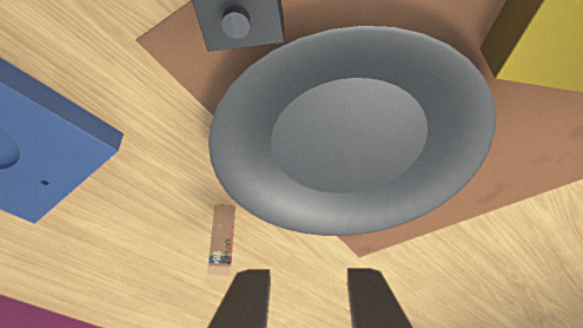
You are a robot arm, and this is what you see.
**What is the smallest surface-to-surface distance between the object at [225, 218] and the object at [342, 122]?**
0.02 metres.

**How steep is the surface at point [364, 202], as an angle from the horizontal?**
22°.

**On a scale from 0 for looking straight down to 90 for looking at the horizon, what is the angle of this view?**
46°.

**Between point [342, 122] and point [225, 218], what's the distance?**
0.13 metres.

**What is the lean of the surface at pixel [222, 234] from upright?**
0°.

